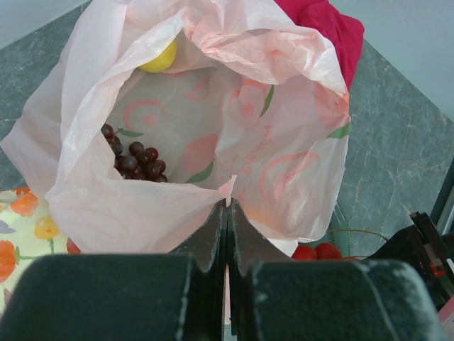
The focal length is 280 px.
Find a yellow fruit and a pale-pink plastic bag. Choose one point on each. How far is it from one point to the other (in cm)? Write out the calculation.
Yellow fruit: at (163, 62), depth ≈ 40.4 cm
Pale-pink plastic bag: at (250, 104), depth ≈ 37.3 cm
Offset in the image plane ≈ 14.2 cm
Depth offset = 40.4 - 37.3 = 3.1 cm
Straight-line distance = √(offset in the image plane² + depth offset²) = √(14.2² + 3.1²) = 14.5 cm
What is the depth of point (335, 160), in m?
0.302
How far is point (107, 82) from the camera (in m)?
0.212
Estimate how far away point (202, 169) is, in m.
0.413
